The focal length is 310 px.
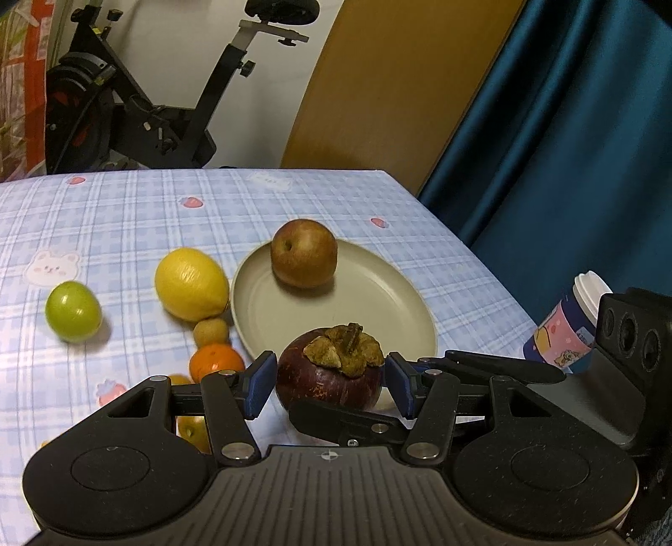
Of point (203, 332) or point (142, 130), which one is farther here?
point (142, 130)

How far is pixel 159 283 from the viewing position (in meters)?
0.210

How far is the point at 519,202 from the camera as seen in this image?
485 mm

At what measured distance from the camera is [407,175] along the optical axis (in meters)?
0.650

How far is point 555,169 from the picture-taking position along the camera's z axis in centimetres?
40.1

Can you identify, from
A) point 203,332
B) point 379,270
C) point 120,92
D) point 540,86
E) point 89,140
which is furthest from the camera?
point 89,140

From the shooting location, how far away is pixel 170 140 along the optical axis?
83.5 cm

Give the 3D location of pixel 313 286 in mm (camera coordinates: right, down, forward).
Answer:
(-16, 3, 288)

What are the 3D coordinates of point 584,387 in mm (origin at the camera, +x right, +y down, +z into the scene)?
(138, 57, 124)

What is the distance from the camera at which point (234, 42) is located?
652 mm

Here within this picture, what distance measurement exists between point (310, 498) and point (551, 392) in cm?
15.8

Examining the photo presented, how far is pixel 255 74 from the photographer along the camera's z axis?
954mm

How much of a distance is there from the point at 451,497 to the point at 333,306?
0.848 feet

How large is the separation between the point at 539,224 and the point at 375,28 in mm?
453

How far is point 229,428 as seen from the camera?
67mm

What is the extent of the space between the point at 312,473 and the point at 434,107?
2.148 ft

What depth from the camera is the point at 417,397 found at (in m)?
0.101

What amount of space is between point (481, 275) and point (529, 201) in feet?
0.556

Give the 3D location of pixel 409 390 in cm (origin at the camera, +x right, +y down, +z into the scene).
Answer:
(2.8, 3.9, 10.7)

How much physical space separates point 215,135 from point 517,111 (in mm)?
1062

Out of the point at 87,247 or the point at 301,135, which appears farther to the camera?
the point at 301,135

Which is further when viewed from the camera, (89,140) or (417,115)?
(89,140)

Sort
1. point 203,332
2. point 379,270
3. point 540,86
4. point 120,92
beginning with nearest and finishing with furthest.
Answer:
point 203,332 < point 379,270 < point 540,86 < point 120,92
